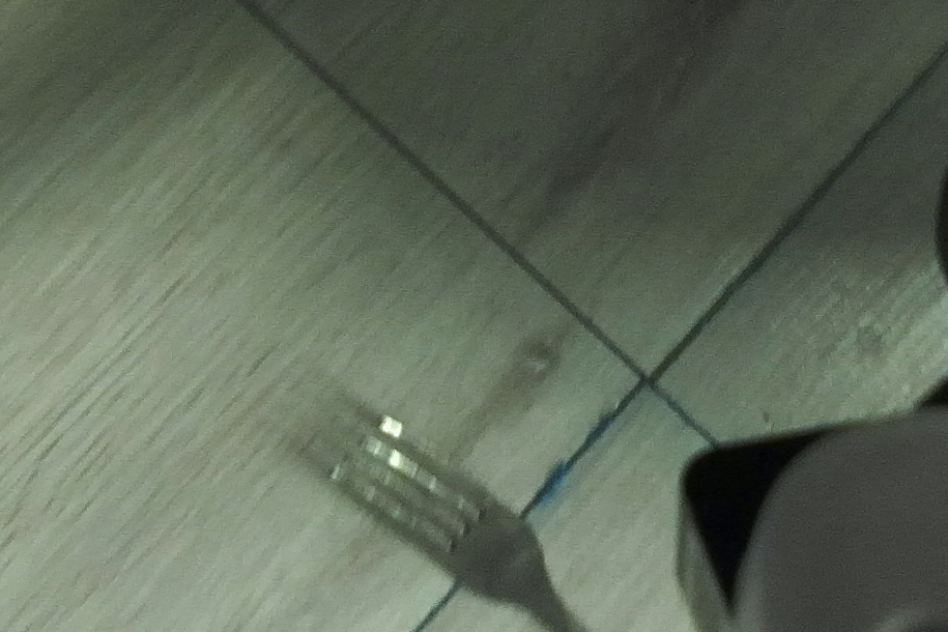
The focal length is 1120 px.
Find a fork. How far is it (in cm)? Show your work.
Position in the image: (433, 506)
Edges: (484, 596), (533, 532)
Span in the image = √((533 − 484)² + (596 − 532)²) = 81 px
Physical span ≈ 2.1 cm
Distance = focal length × physical span ÷ span in the image = 1120 × 2.1 ÷ 81 = 29.0 cm
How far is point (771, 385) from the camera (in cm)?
30.2
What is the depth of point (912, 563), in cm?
7.1
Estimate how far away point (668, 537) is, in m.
0.299
